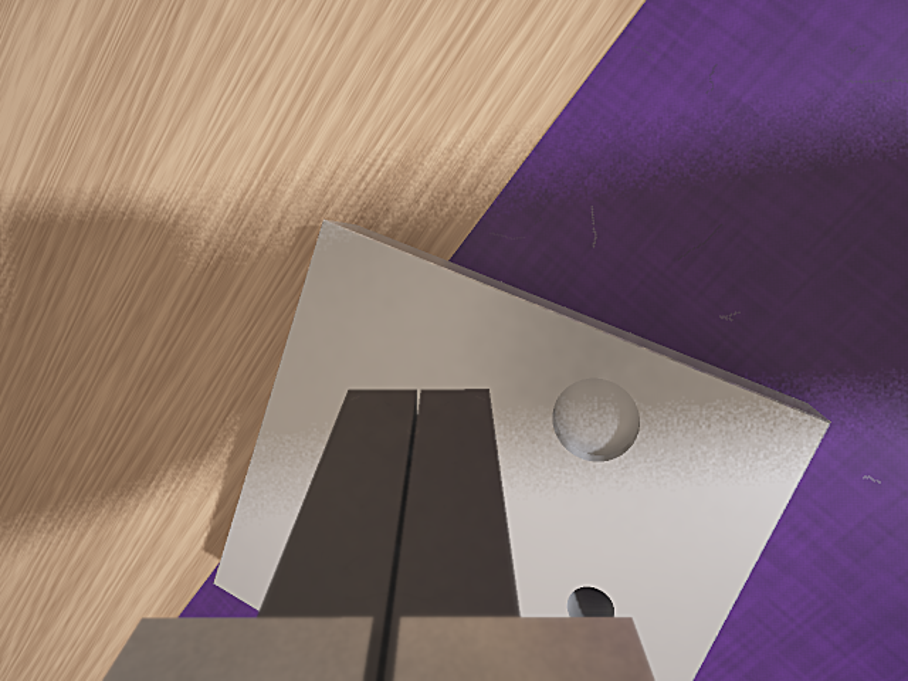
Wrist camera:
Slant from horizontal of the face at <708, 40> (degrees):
0
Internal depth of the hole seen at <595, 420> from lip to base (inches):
0.3
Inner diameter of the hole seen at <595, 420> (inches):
1.1
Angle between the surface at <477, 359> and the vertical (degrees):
90
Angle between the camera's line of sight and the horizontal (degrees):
71
